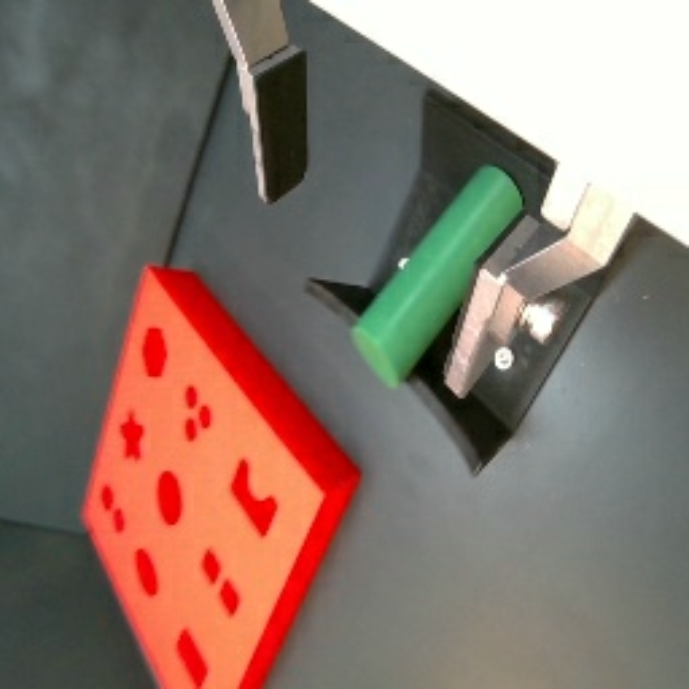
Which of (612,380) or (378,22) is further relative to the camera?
(612,380)

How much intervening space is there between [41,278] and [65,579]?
0.269m

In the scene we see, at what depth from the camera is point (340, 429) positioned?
0.321 m

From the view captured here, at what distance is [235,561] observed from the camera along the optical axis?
31.6cm

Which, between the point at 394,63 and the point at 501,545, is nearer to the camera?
the point at 501,545

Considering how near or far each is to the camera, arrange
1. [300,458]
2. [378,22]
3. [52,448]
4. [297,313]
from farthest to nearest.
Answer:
1. [52,448]
2. [297,313]
3. [300,458]
4. [378,22]

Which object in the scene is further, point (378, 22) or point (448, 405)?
point (448, 405)

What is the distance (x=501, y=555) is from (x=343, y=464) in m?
0.113

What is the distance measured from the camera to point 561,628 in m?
0.240

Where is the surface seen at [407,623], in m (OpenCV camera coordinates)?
(0.050, 0.145, 0.294)

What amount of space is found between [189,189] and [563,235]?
387 mm

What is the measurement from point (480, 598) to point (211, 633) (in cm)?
21.0

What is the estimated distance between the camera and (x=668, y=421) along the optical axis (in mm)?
211

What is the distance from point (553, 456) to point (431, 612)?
114 millimetres

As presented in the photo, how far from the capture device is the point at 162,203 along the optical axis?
0.405 meters

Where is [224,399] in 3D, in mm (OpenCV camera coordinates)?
(-84, 30, 319)

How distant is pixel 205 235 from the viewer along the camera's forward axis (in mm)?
401

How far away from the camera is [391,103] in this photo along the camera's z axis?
29.2cm

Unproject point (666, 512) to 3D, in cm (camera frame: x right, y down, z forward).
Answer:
(16.8, 6.3, 21.3)

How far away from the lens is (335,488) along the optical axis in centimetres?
28.3

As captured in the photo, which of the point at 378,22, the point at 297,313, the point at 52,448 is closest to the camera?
the point at 378,22

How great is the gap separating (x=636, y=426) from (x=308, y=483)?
189mm

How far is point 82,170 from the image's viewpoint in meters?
0.384
